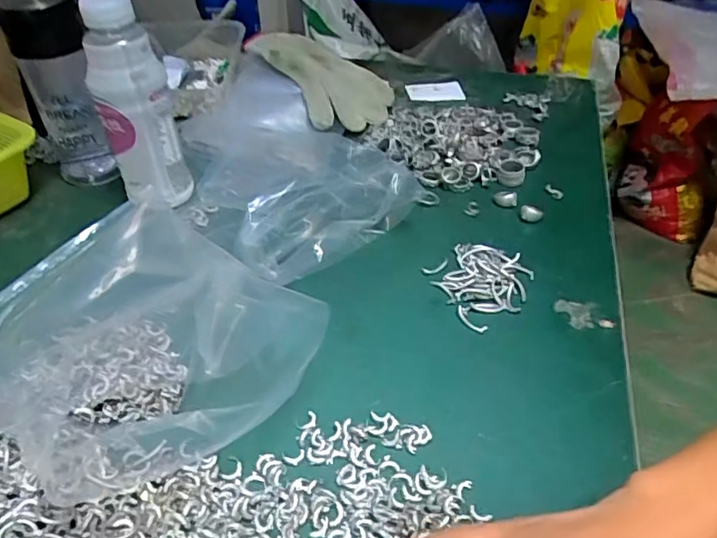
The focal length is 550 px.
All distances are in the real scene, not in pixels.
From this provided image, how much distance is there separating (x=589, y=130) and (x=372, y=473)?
522 millimetres

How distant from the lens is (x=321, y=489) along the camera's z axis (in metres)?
0.338

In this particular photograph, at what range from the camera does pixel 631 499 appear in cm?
28.3

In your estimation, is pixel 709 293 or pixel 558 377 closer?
pixel 558 377

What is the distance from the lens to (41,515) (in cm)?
31.4

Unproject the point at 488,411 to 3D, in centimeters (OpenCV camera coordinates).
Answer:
(9.2, 10.0, 38.4)

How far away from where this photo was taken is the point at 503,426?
37.7cm

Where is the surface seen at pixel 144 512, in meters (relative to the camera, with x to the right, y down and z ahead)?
(-0.127, 0.144, 0.326)

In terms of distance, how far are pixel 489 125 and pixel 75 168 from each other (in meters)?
0.473

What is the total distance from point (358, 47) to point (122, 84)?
4.304 ft

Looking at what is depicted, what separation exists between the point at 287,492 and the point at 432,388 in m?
0.125

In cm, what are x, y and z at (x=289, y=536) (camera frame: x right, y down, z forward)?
(-4.0, 15.5, 31.8)

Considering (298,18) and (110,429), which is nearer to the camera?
(110,429)

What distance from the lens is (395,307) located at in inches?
17.97

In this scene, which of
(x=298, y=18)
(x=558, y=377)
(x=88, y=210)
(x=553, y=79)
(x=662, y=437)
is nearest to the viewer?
(x=558, y=377)

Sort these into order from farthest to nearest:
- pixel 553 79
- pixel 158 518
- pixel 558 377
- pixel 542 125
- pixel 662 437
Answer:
pixel 662 437 > pixel 553 79 > pixel 542 125 > pixel 558 377 > pixel 158 518

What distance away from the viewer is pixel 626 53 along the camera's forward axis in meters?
1.592

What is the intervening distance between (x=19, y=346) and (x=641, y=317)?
1481 millimetres

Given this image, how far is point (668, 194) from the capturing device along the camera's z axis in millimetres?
1653

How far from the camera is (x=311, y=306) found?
35.6 cm

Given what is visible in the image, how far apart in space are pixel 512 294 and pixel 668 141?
1.372m

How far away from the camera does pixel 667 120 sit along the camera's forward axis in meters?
1.534

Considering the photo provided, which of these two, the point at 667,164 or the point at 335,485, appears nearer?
the point at 335,485
